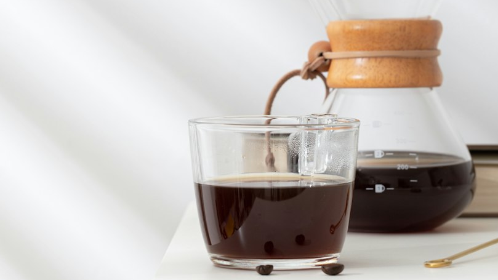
Q1. Camera distance of the chemex coffee maker, in millimeters? Tell me briefly.
A1. About 774 mm.

Q2. How wide should I open the fingers to get around the clear glass cup, in millimeters? Tell me briefly.
A2. Just about 76 mm.

Q3. What is the length of the wooden collar on carafe at its widest or tallest, whichever is longer, in millimeters? Answer in a sentence.
A3. I'd put the wooden collar on carafe at 72 mm.

